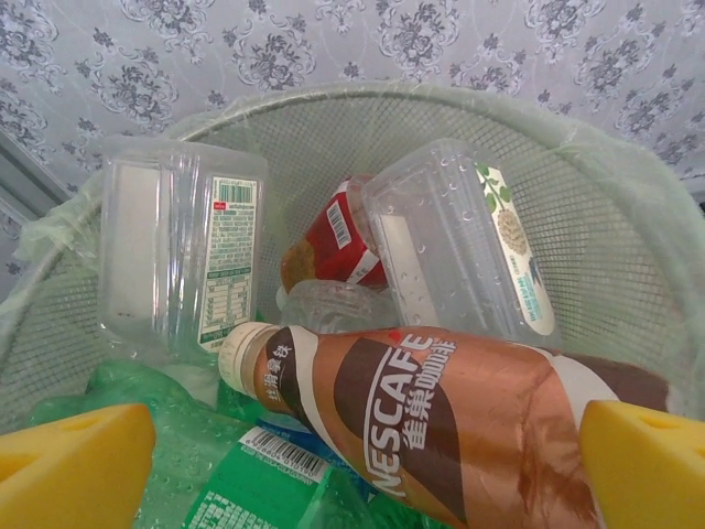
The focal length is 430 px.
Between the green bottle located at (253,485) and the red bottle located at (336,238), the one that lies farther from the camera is the red bottle.
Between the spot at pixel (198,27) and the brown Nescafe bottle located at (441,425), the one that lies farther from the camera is the spot at pixel (198,27).
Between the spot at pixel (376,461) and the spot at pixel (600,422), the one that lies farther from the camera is the spot at pixel (376,461).
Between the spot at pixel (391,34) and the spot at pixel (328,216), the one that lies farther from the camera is the spot at pixel (391,34).
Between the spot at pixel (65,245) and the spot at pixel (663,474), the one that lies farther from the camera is the spot at pixel (65,245).
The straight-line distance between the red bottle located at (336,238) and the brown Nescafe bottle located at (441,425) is 137 mm.
